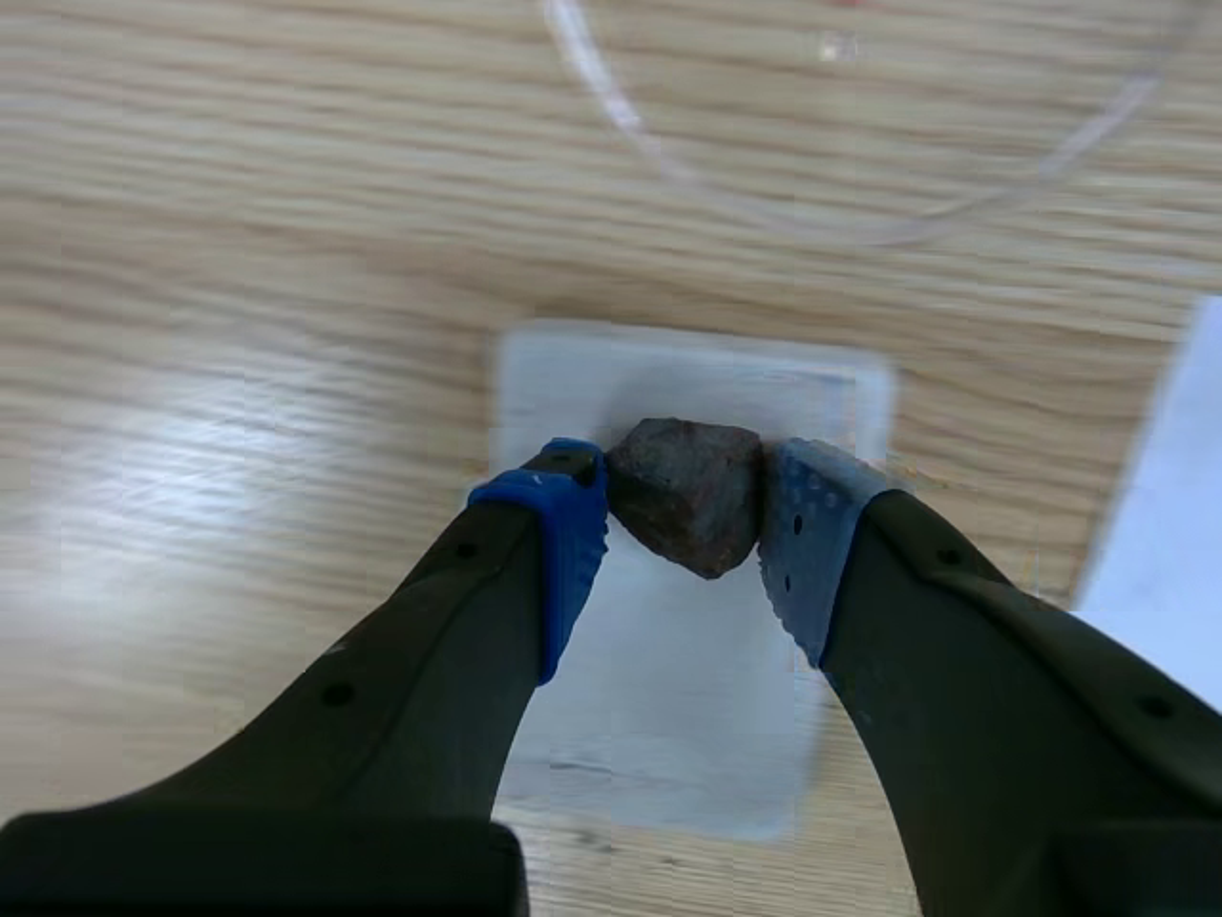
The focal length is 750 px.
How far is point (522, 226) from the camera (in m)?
0.123
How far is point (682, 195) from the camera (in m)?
0.118
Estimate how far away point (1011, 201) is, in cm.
11.3
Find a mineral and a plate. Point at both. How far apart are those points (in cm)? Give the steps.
Mineral: at (692, 491), depth: about 12.9 cm
Plate: at (671, 736), depth: about 14.6 cm
Difference in the image plane: about 4.8 cm
Depth difference = 14.6 - 12.9 = 1.7 cm
Distance = sqrt(difference in the image plane^2 + depth difference^2) = sqrt(4.8^2 + 1.7^2) = 5.1 cm
